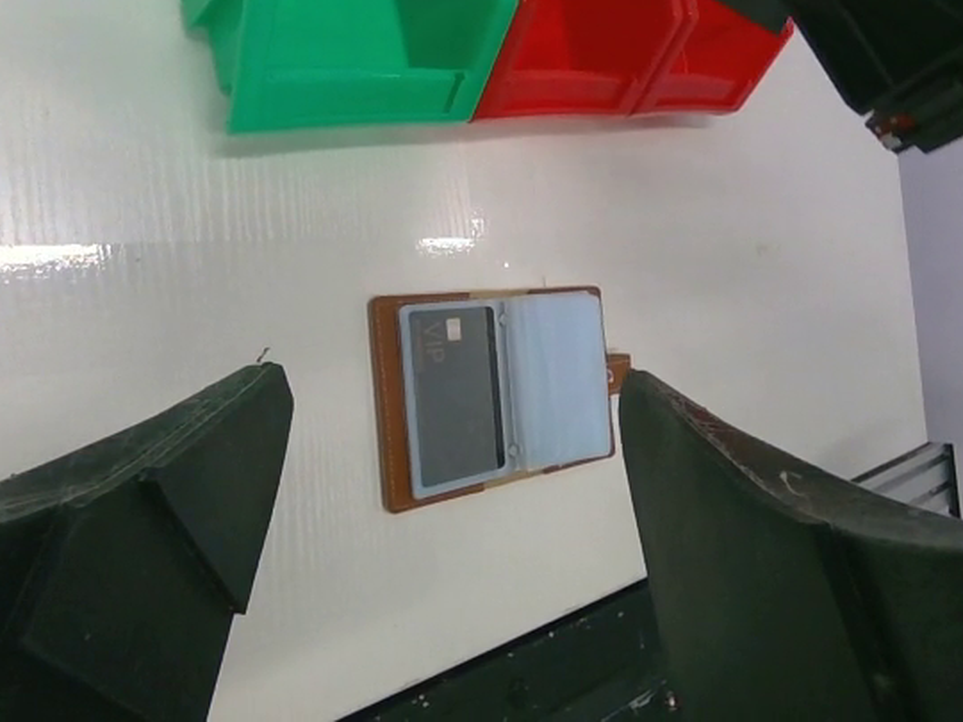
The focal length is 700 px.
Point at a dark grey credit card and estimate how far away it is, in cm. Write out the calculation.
Location: (455, 384)
Endpoints: (449, 308), (460, 479)
Span in pixels = sqrt((460 - 449)^2 + (479 - 308)^2) = 171 px
Actual span ≈ 8.6 cm
Depth = focal length * actual span / span in pixels = 700 * 8.6 / 171 = 35.2 cm
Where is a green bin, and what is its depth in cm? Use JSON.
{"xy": [336, 27], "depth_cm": 33.3}
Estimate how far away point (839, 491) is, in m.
0.08
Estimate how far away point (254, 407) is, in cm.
12.4
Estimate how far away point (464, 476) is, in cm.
35.3
